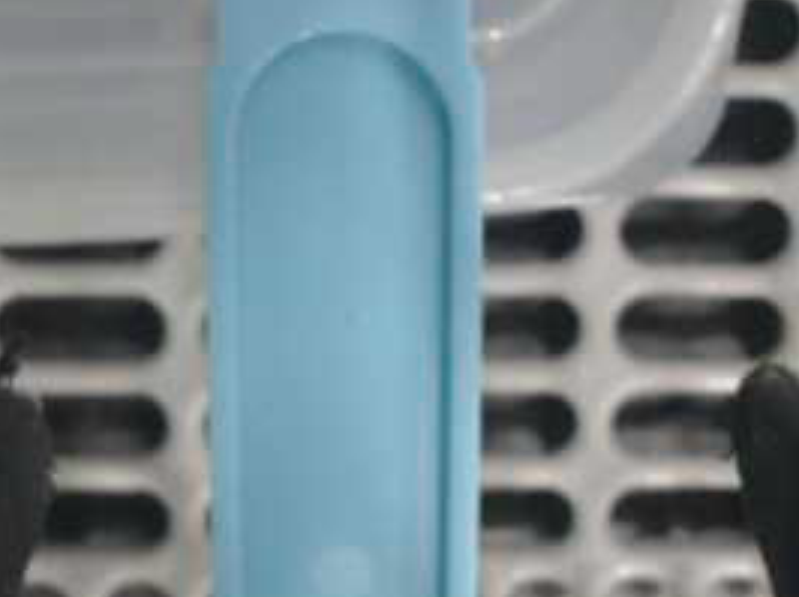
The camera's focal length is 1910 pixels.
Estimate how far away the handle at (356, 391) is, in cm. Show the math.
Actual size ~ 2.5 cm
Opposite edges: (214, 391), (479, 391)
Size in the image = 479 - 214 = 265 px
Distance from the camera = focal length * actual size / size in the image = 1910 * 2.5 / 265 = 18.0 cm
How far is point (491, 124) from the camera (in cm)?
18.2
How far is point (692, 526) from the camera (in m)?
0.277
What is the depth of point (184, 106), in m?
0.182
